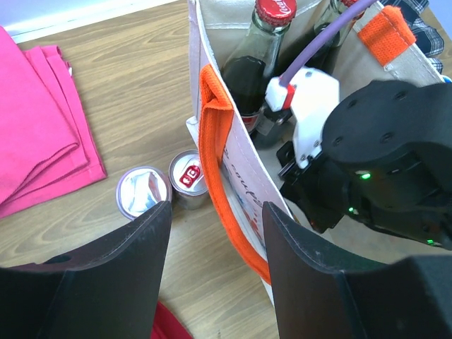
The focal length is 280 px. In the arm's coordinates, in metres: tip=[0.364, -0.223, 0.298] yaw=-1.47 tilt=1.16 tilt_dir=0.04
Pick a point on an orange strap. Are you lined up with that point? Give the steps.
Orange strap: at (386, 35)
Spot straight below the gripper: (196, 236)
Gap right in the picture ≈ 0.145 m
Gap up in the picture ≈ 0.152 m
Picture right, in the arm's axes = (cos(yaw), sin(yaw)) = (cos(-1.47), sin(-1.47)) = (0.101, -0.995)
Picture up, in the arm's axes = (-sin(yaw), cos(yaw)) = (0.995, 0.101)
Move = gap right × picture right + gap up × picture up = 0.145 × (0.101, -0.995) + 0.152 × (0.995, 0.101) = (0.166, -0.129) m
New position = tip + move = (0.364, -0.223) + (0.166, -0.129) = (0.530, -0.352) m
Distance to move = √(0.166² + (-0.129)²) = 0.210 m
Lined up (within 0.02 m)? 0.210 ≥ 0.02, so no
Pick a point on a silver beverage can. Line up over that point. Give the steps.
Silver beverage can: at (143, 186)
Spot straight below the gripper: (196, 236)
Gap right in the picture ≈ -0.058 m
Gap up in the picture ≈ 0.039 m
Picture right, in the arm's axes = (cos(yaw), sin(yaw)) = (cos(-1.47), sin(-1.47)) = (0.101, -0.995)
Picture up, in the arm's axes = (-sin(yaw), cos(yaw)) = (0.995, 0.101)
Move = gap right × picture right + gap up × picture up = -0.058 × (0.101, -0.995) + 0.039 × (0.995, 0.101) = (0.033, 0.062) m
New position = tip + move = (0.364, -0.223) + (0.033, 0.062) = (0.397, -0.161) m
Distance to move = √(0.033² + 0.062²) = 0.070 m
Lined up before the move (within 0.02 m)? 0.070 ≥ 0.02, so no
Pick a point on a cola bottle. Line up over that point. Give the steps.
Cola bottle: at (248, 68)
Spot straight below the gripper: (196, 236)
Gap right in the picture ≈ 0.032 m
Gap up in the picture ≈ 0.127 m
Picture right, in the arm's axes = (cos(yaw), sin(yaw)) = (cos(-1.47), sin(-1.47)) = (0.101, -0.995)
Picture up, in the arm's axes = (-sin(yaw), cos(yaw)) = (0.995, 0.101)
Move = gap right × picture right + gap up × picture up = 0.032 × (0.101, -0.995) + 0.127 × (0.995, 0.101) = (0.130, -0.019) m
New position = tip + move = (0.364, -0.223) + (0.130, -0.019) = (0.494, -0.242) m
Distance to move = √(0.130² + (-0.019)²) = 0.131 m
Lined up before the move (within 0.02 m)? 0.131 ≥ 0.02, so no
